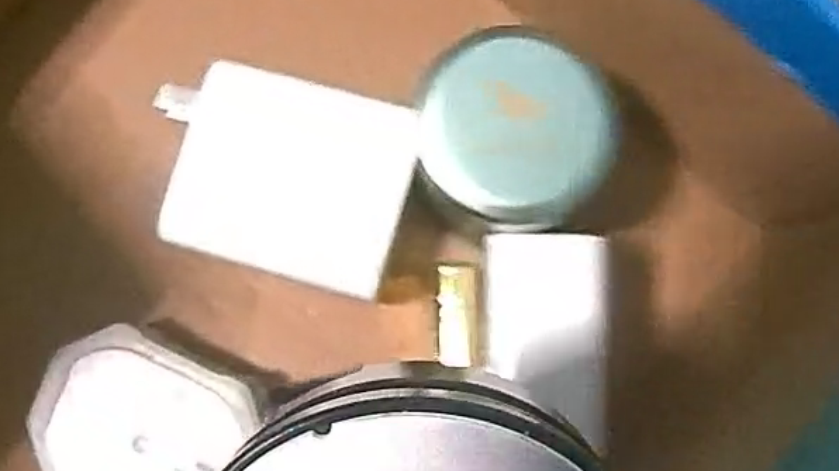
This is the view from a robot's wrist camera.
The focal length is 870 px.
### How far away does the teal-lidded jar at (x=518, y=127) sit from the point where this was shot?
It's about 17.8 cm away.

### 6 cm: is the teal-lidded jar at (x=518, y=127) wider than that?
no

